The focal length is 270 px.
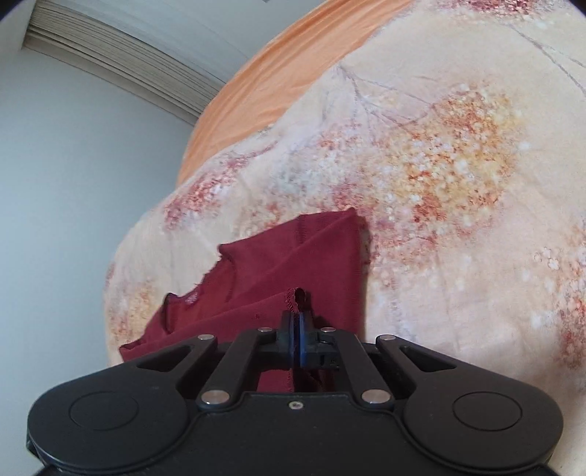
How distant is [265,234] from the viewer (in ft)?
0.829

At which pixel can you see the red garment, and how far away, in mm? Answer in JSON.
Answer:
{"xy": [285, 263], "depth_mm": 214}

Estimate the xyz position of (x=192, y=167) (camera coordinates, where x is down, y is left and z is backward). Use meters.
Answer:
(-0.316, 0.389, -0.929)

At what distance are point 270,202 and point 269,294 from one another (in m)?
0.108

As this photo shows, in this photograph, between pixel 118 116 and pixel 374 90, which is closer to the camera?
pixel 374 90

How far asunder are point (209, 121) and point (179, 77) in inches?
56.26

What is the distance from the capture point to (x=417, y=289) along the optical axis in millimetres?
157

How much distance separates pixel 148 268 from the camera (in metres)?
0.472

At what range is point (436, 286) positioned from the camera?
0.496 feet

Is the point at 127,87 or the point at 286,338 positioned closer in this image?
the point at 286,338

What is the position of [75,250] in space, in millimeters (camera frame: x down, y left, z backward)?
(-10, 1325, -1241)

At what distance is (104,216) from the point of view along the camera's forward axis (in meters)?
1.463

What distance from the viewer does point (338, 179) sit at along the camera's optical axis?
0.742ft

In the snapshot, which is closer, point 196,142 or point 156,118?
point 196,142

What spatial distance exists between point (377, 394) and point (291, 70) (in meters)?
0.806

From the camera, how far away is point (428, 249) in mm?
163

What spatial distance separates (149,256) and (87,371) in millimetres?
1235

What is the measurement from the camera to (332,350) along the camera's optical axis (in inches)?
3.56
